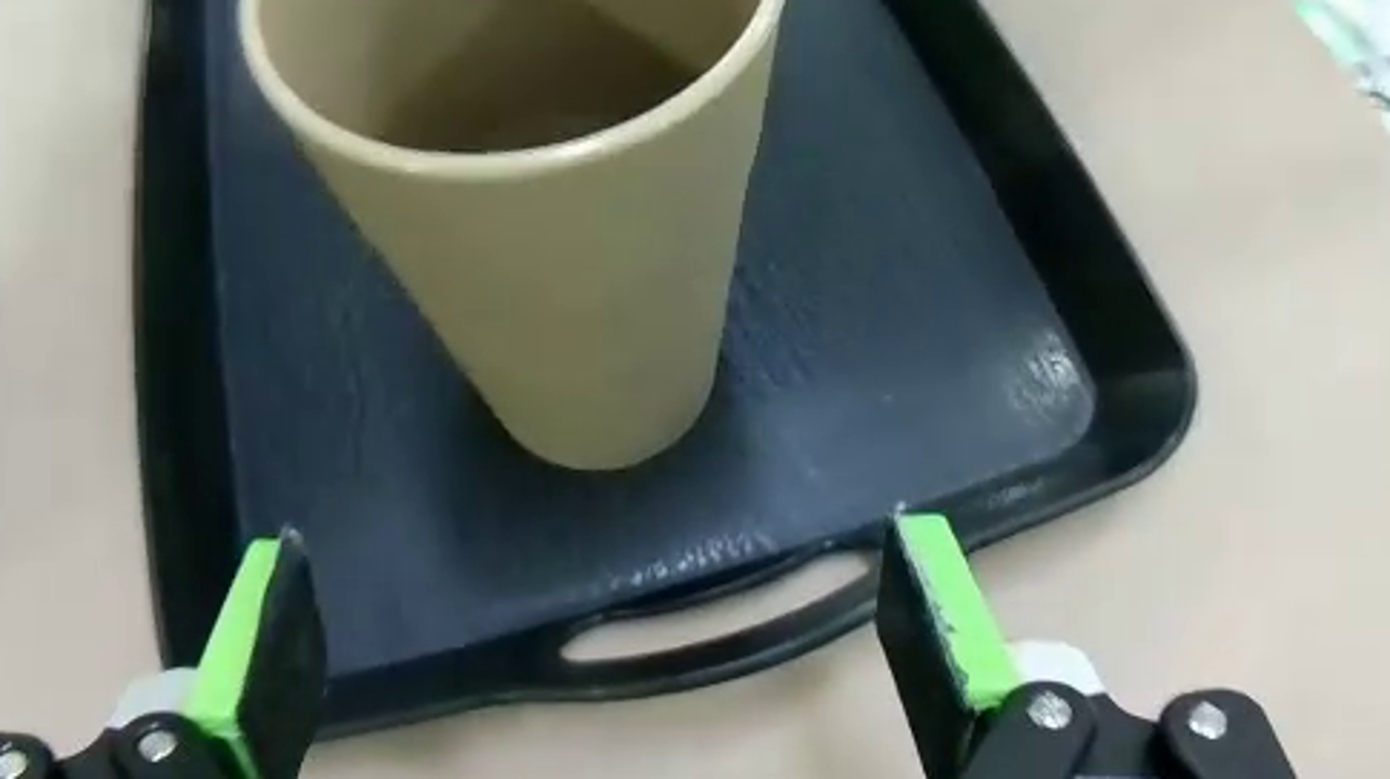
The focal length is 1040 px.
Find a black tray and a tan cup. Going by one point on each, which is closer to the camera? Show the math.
Black tray: pixel (952, 342), depth ≈ 29.9 cm
Tan cup: pixel (511, 7), depth ≈ 21.6 cm
Comparison: 21.6 < 29.9
Closer: tan cup
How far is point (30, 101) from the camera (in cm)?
37.3
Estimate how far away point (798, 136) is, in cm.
34.1
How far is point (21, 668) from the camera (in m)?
0.253
